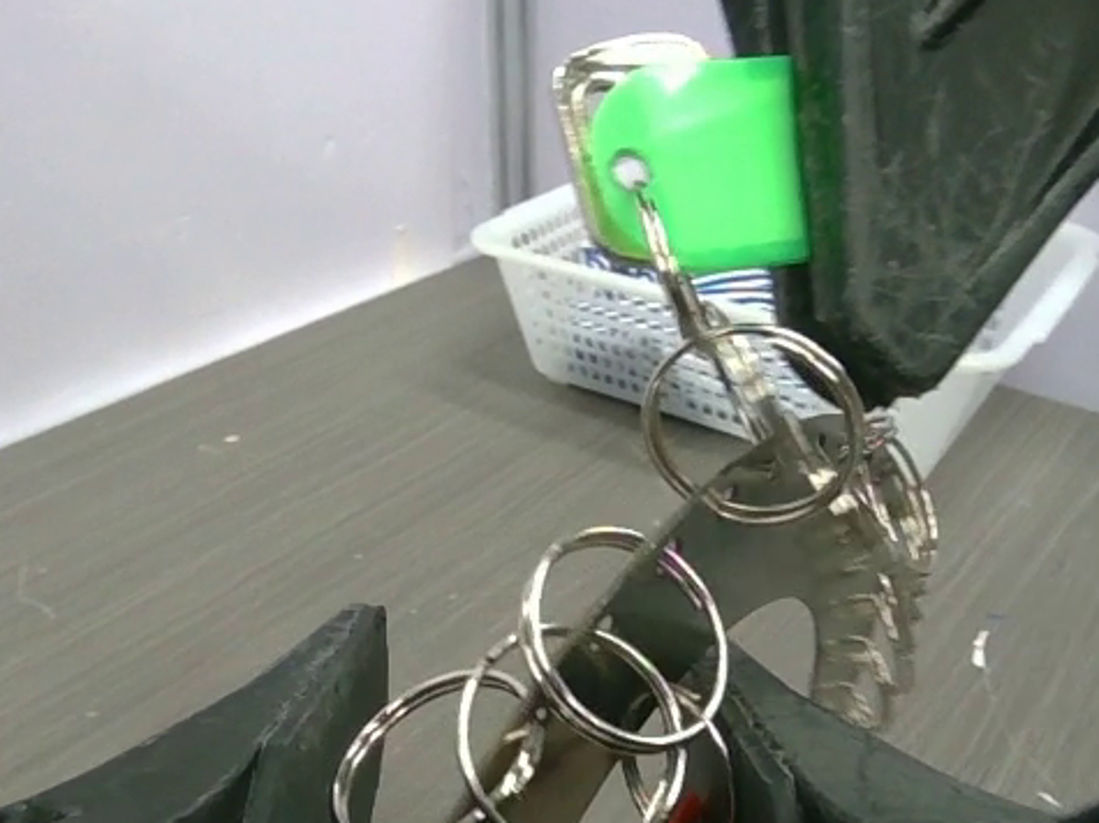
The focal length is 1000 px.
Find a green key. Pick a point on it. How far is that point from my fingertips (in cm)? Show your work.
Where the fingertips would meet: pixel (521, 633), depth ~ 14.9 cm
Green key: pixel (699, 119), depth ~ 9.9 cm
Ahead = object depth - fingertip depth = 9.9 - 14.9 = -5.0 cm
Right of the fingertips ~ 1.9 cm
Down from the fingertips ~ -5.7 cm
Total distance = sqrt(ahead**2 + right**2 + down**2) = sqrt((-5.0)**2 + 1.9**2 + (-5.7)**2) = 7.8 cm
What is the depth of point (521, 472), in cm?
60.6
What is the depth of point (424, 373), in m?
0.72
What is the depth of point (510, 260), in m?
0.63
